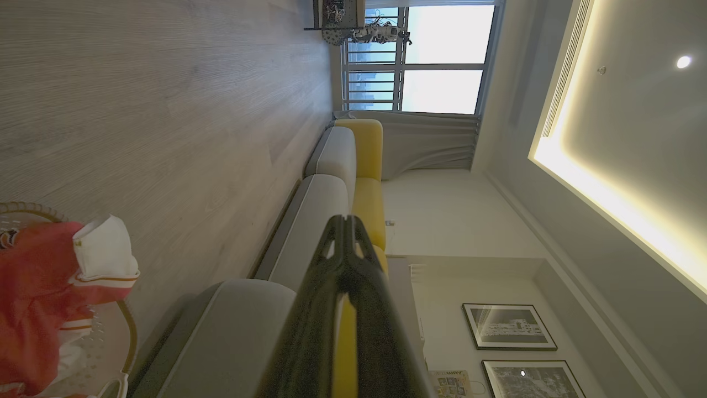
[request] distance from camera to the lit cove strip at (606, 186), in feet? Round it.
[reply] 8
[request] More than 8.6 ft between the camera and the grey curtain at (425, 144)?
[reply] Yes.
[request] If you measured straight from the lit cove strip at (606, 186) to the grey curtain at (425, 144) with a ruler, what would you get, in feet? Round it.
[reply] 7
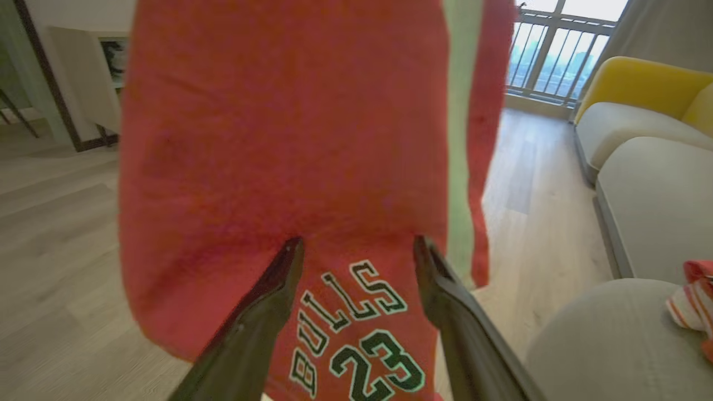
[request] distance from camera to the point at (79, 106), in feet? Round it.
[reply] 4
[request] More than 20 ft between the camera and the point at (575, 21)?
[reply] No.
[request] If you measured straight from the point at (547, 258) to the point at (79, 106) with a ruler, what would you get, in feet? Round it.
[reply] 7
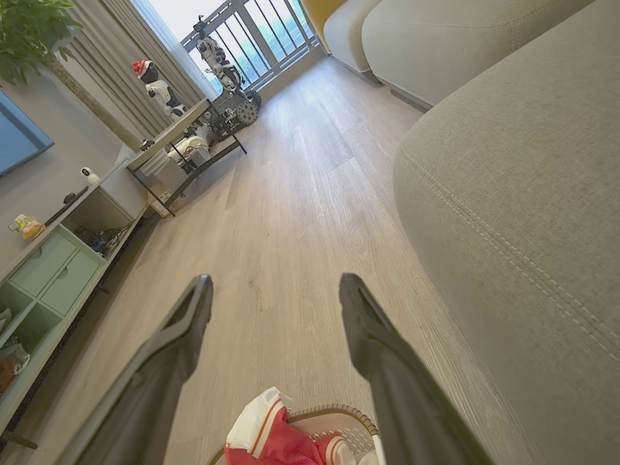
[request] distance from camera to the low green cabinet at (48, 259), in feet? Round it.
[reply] 5
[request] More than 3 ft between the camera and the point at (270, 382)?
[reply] No.
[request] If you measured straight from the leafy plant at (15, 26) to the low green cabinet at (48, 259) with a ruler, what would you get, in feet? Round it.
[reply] 8
